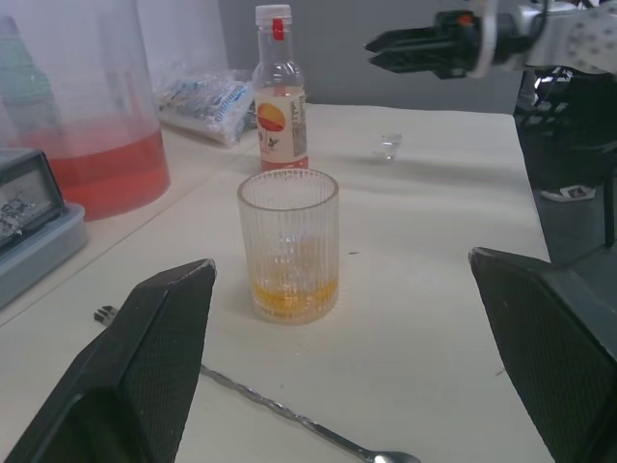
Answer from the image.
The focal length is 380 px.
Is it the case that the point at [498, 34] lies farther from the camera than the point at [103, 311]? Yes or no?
Yes
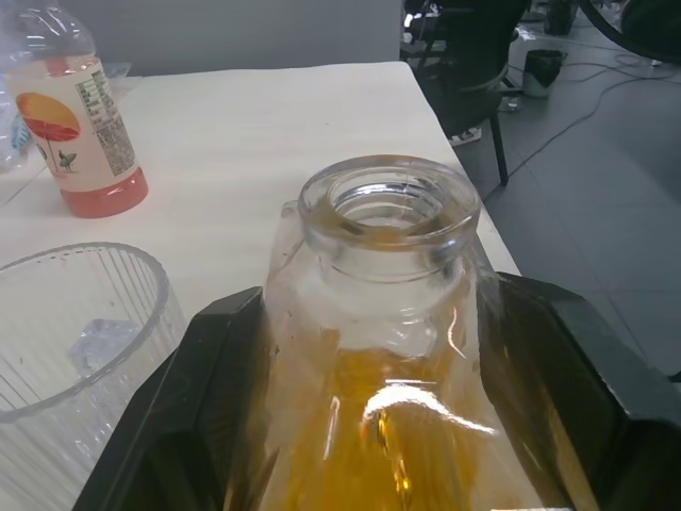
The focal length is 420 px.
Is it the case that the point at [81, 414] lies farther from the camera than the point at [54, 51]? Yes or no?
No
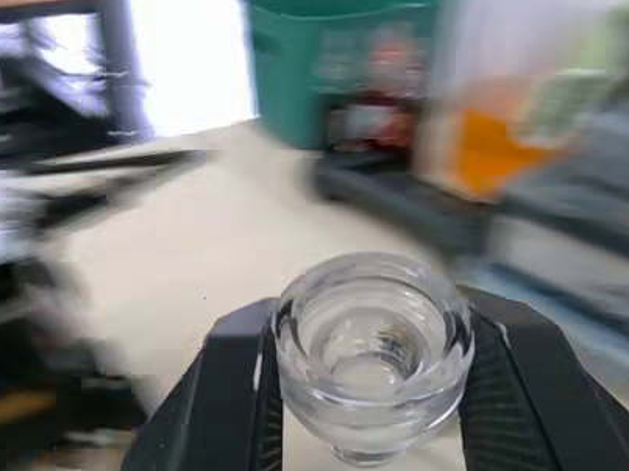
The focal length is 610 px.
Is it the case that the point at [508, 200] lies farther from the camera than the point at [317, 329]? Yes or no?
Yes
